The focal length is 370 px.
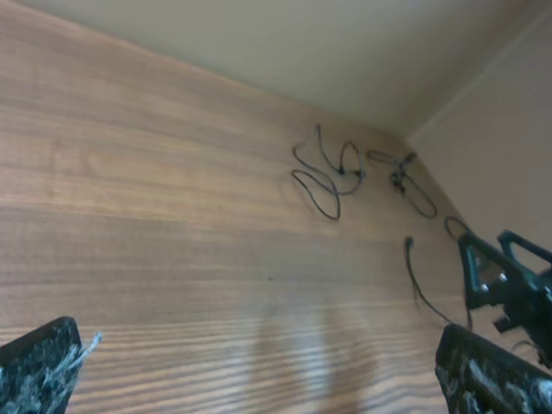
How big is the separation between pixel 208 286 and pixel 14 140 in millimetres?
258

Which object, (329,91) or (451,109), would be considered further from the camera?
(451,109)

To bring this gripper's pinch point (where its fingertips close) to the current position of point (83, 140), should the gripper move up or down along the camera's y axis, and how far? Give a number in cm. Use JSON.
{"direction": "up", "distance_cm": 11.3}

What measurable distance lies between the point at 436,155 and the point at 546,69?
12.18 inches

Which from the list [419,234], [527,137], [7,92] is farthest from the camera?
[527,137]

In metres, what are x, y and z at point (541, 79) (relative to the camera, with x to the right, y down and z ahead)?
(0.608, -0.292, 0.870)

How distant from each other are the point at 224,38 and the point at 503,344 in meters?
0.765

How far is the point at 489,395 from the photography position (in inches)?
3.03

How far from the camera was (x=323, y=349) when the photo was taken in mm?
441

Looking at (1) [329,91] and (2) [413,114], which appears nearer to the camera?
(1) [329,91]

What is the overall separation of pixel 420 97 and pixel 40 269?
3.197 ft

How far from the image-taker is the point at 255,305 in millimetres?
425

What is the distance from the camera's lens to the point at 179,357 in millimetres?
338

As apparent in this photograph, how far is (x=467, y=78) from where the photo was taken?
0.992 meters

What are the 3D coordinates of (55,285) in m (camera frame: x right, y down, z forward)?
(-0.192, 0.069, 0.316)

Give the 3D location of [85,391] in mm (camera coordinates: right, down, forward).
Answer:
(-147, 143, 280)

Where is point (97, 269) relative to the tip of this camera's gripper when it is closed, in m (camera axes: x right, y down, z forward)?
(-0.165, 0.025, 0.251)

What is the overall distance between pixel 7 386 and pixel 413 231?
77.7 centimetres

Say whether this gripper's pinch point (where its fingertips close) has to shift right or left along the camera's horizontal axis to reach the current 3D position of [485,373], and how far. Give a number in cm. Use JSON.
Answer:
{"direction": "right", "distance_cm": 4.7}

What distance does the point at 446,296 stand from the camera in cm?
68.1

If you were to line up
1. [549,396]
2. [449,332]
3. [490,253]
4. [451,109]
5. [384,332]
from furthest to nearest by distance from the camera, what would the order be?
[451,109] → [384,332] → [490,253] → [449,332] → [549,396]

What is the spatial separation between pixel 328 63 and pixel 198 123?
0.386 m

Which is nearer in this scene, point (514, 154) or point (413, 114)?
point (514, 154)

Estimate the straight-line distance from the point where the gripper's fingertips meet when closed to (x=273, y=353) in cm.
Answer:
32.6

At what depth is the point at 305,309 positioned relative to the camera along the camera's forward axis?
0.464 meters

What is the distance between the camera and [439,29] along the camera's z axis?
85.2 centimetres

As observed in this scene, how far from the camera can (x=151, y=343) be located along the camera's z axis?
1.089ft
